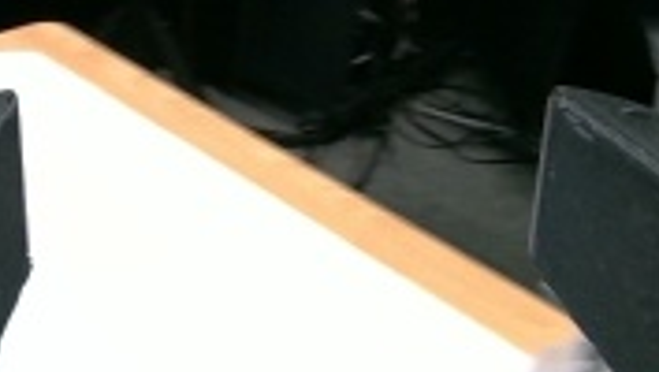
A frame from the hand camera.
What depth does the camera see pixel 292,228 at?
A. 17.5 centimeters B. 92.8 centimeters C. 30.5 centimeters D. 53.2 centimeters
D
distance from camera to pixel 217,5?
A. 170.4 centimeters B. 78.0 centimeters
A
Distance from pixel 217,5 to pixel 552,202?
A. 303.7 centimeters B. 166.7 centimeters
B
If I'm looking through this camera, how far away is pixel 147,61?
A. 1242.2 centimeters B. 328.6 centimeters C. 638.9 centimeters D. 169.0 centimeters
D
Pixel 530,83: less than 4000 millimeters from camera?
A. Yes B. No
A
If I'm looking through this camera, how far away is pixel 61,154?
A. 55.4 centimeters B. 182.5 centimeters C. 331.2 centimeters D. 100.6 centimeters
A
